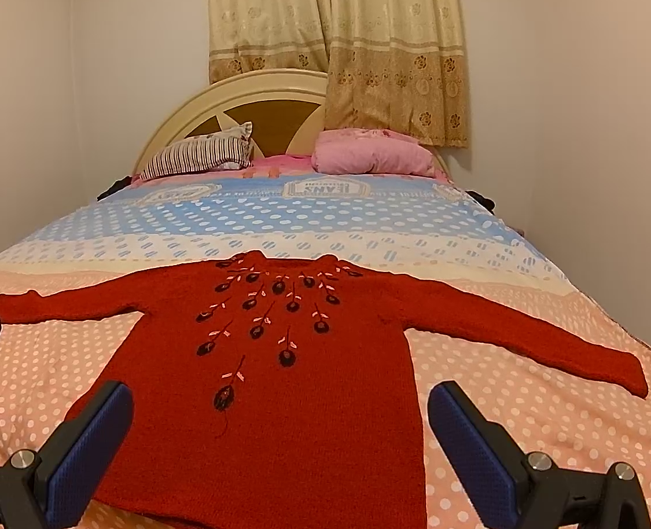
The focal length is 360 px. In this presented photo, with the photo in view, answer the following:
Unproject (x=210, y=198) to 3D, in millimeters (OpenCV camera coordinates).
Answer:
(-394, -231, 1173)

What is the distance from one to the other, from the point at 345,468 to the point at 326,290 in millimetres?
320

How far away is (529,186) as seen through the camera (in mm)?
1980

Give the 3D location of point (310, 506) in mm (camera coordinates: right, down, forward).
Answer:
(-6, 188, 232)

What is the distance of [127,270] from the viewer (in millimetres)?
641

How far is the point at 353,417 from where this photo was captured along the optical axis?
0.31 meters

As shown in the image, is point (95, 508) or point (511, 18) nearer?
point (95, 508)

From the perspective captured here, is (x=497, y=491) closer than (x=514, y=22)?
Yes

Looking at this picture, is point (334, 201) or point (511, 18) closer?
point (334, 201)

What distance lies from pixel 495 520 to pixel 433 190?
1.31 metres

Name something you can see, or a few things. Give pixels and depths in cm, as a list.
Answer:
- headboard (241, 95): 187.7 cm

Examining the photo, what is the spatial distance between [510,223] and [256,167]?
161.1 centimetres

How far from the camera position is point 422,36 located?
1669 mm

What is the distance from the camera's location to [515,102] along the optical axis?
1.80 meters

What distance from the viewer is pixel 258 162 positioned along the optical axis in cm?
184.4

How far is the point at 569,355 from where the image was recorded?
1.253 ft

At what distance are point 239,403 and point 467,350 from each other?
10.86 inches

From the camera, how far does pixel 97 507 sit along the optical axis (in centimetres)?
22.7
